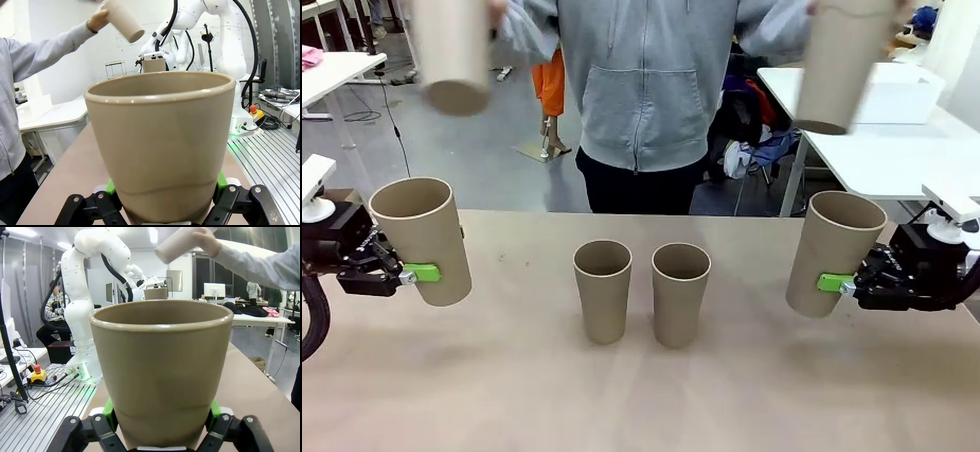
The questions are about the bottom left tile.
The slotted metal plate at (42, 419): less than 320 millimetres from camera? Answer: No
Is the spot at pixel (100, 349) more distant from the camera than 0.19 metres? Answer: No
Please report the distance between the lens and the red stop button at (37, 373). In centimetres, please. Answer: The depth is 75.6 centimetres.
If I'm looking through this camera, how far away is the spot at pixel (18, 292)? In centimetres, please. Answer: Maybe 273.0 centimetres.
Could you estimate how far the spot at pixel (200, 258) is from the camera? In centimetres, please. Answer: 552.2 centimetres.
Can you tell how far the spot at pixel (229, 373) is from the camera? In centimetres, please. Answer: 56.5 centimetres or so.
